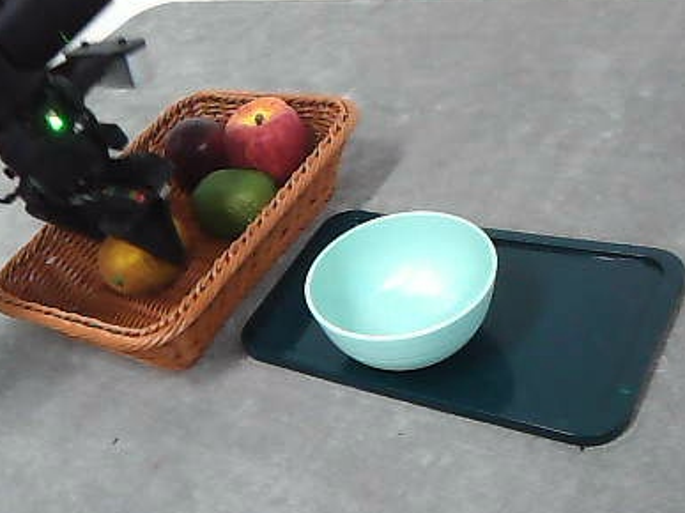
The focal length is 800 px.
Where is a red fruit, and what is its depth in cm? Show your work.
Location: (268, 138)
Edges: (241, 167), (292, 109)
Size in the image = √((292 - 241)² + (167 - 109)²) = 77 px
Actual size ≈ 6.2 cm
Depth = focal length · actual size / size in the image = 800 · 6.2 / 77 = 64.4 cm
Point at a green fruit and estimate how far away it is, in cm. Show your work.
Location: (229, 197)
Edges: (202, 227), (253, 171)
Size in the image = √((253 - 202)² + (227 - 171)²) = 76 px
Actual size ≈ 6.0 cm
Depth = focal length · actual size / size in the image = 800 · 6.0 / 76 = 63.2 cm
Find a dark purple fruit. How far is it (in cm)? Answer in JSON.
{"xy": [193, 144], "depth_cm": 66.5}
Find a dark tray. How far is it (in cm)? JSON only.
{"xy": [560, 359], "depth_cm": 48.7}
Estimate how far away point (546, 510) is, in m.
0.43
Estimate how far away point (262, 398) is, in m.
0.54
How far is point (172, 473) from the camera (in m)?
0.51
